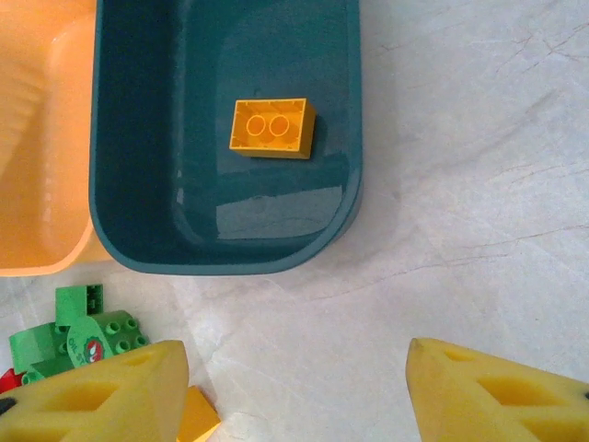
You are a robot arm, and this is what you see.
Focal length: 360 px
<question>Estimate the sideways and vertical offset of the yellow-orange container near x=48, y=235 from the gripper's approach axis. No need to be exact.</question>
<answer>left 9 inches; down 3 inches</answer>
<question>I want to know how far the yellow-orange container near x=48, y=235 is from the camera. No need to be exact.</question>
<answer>around 13 inches</answer>
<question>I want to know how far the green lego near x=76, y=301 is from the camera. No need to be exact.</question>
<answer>around 11 inches</answer>
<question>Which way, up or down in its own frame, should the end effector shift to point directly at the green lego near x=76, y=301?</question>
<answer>down</answer>
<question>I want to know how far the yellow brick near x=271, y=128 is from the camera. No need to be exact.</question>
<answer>around 9 inches</answer>
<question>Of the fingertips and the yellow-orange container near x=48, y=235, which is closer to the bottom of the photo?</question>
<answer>the fingertips</answer>
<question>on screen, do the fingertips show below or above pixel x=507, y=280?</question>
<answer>below</answer>
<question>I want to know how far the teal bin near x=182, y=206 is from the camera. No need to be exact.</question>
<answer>around 10 inches</answer>
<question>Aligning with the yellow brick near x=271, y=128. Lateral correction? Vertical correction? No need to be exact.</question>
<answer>left 1 inch / up 1 inch</answer>
